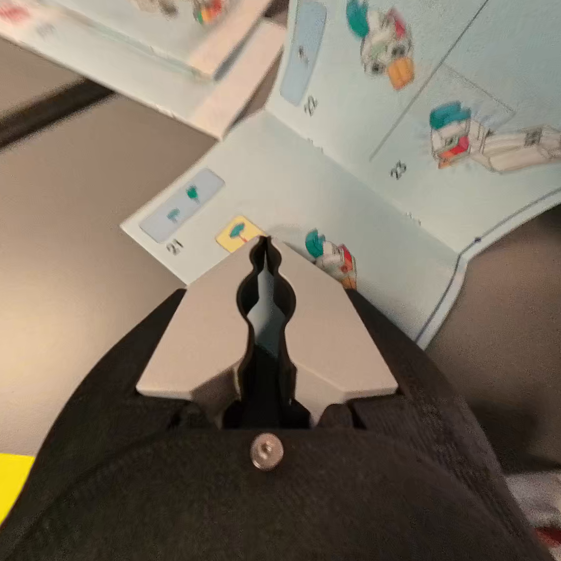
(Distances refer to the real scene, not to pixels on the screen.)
How distant is the spot at <384, 261> from the spot at <425, 222>? Reply in plain English.
=> The estimated distance from the spot at <384, 261> to the spot at <425, 222> is 3.9 centimeters.
distance from camera to the spot at <384, 261>? Reply in plain English.
=> In this image, the depth of the spot at <384, 261> is roughly 16.6 centimeters.
What distance separates the spot at <505, 383> from the camera? Reply in plain English.
=> From the viewpoint of this photo, the spot at <505, 383> is 16.4 centimeters away.
Is the spot at <67, 312> more remote from the camera than the spot at <279, 76>? (Y/N)
=> N.
What's the range from the camera to the spot at <307, 160>? Reply in plain English.
=> The z-distance from the camera to the spot at <307, 160> is 17.4 centimeters.
What's the depth of the spot at <425, 222> in this frame? Reply in plain English.
=> In this image, the depth of the spot at <425, 222> is roughly 17.4 centimeters.
Between the spot at <320, 312> and the spot at <307, 160>, how far is it? Reply in plain English.
=> Measured in 3D, the distance from the spot at <307, 160> to the spot at <320, 312> is 12.4 centimeters.
Compute the depth of the spot at <320, 312> in camera coordinates. Reply in plain English.
=> The camera is separated from the spot at <320, 312> by 8.8 centimeters.
